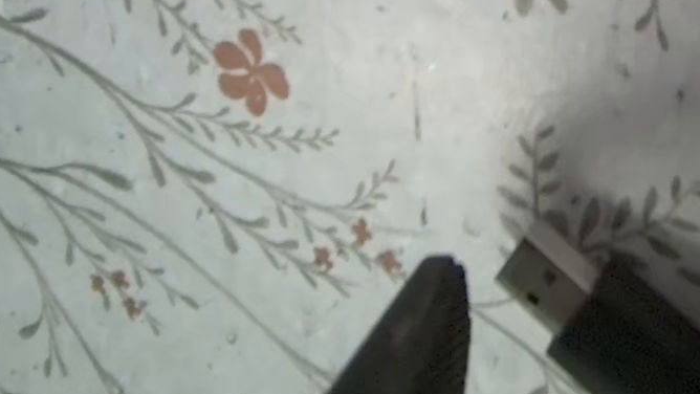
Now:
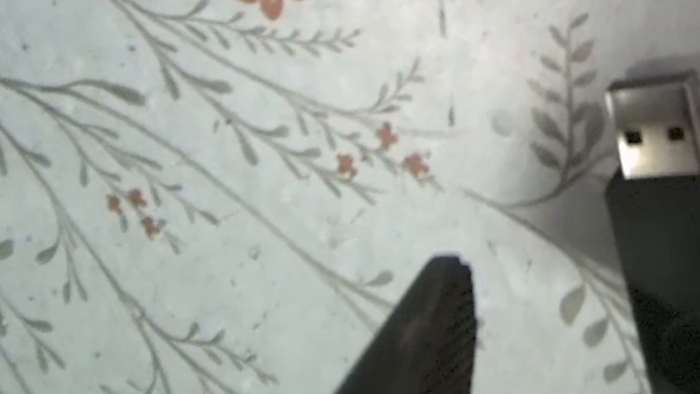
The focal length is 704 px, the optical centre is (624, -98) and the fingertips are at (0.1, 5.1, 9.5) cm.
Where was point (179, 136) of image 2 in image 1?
[163, 222]
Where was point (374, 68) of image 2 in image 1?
[352, 166]
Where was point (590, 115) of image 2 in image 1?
[554, 222]
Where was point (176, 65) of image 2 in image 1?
[163, 154]
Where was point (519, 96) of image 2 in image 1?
[488, 200]
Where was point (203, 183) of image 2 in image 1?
[185, 268]
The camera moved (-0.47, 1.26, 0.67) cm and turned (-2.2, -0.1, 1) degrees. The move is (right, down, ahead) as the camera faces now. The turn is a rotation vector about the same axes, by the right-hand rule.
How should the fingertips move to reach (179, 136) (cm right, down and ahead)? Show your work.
Same point in image 1: (163, 222)
Lens distortion: small, but non-square pixels can throw off triangulation
Depth: about 12.6 cm
Right of the camera: about -8.0 cm
Down from the camera: about 3.9 cm
Offset = (right, down, depth) - fingertips = (-8.0, 3.9, 12.6) - (0.1, 5.1, 9.5) = (-8.1, -1.2, 3.1) cm
Would closing now pinch that exact spot? no
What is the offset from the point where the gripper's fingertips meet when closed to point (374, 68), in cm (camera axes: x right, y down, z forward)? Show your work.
Same point in image 1: (352, 166)
Lens distortion: small, but non-square pixels can throw off triangulation
Depth: about 11.2 cm
Right of the camera = (x - centre x) * depth / focal length = (374 - 624) * 11.2 / 704 = -4.0 cm
Down from the camera = (y - centre y) * depth / focal length = (68 - (-98)) * 11.2 / 704 = 2.6 cm
Offset = (right, down, depth) - fingertips = (-4.0, 2.6, 11.2) - (0.1, 5.1, 9.5) = (-4.1, -2.5, 1.7) cm
Would closing now pinch that exact spot? no
